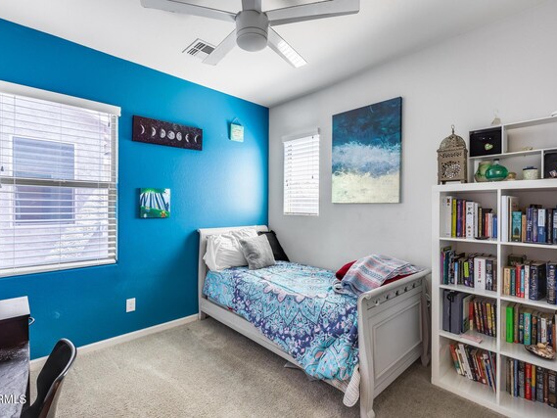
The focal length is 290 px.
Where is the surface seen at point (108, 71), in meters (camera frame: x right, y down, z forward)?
(-1.52, -1.22, 2.56)

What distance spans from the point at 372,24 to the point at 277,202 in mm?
2216

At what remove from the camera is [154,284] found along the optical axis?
2.88 metres

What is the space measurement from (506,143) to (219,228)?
270 centimetres

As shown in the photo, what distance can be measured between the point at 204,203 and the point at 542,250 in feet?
9.49

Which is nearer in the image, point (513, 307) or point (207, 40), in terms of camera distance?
point (513, 307)

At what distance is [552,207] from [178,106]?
3193mm

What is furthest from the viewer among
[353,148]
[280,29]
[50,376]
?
[353,148]

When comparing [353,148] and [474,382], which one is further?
[353,148]

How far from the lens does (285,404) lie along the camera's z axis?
1.87 m

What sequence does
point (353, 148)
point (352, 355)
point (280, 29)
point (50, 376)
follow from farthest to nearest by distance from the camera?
point (353, 148), point (280, 29), point (352, 355), point (50, 376)

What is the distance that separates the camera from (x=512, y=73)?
2062mm

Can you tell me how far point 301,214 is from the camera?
11.4ft

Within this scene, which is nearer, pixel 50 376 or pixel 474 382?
pixel 50 376

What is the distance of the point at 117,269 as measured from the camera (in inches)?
103

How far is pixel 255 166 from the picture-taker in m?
3.77

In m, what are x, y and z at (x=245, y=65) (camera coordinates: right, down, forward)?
(-0.31, -1.35, 2.72)

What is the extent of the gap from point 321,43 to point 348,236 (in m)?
1.78

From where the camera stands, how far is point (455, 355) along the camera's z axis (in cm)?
214

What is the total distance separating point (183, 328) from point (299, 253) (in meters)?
1.51

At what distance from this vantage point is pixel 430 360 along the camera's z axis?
240 centimetres

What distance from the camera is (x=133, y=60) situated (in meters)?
2.67

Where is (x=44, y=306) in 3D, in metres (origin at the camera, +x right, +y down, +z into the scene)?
(-1.84, 0.77, 2.24)
